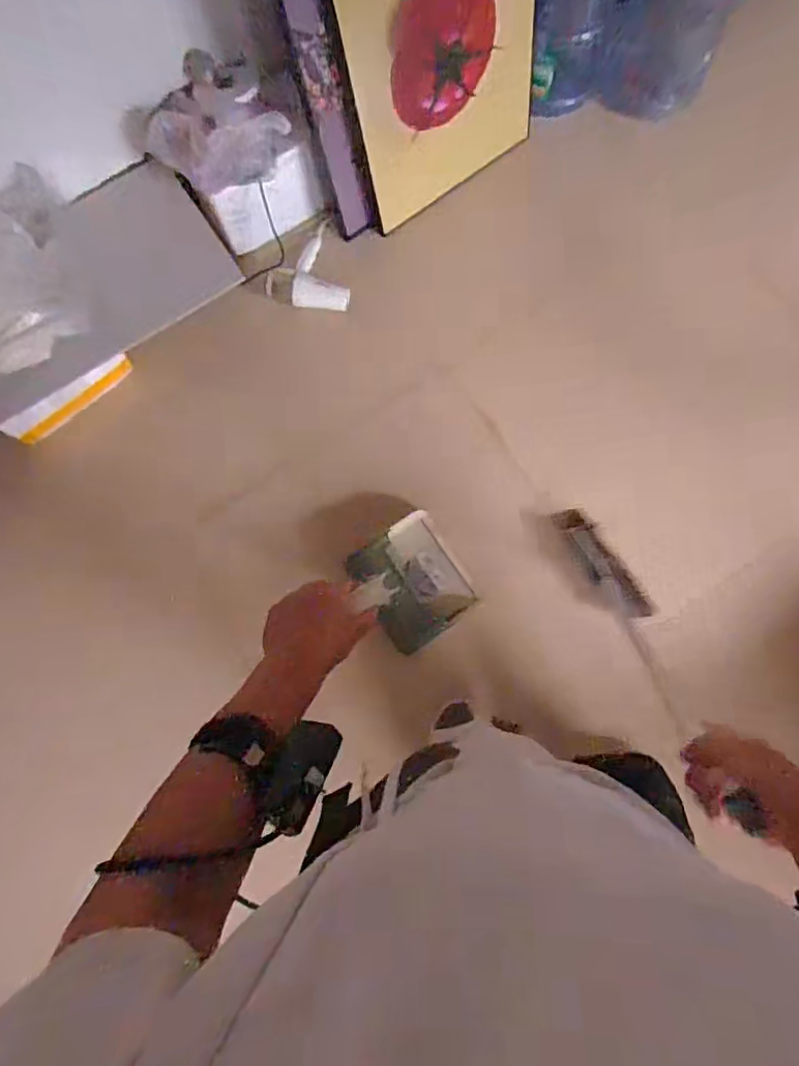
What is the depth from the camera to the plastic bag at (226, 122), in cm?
132.1
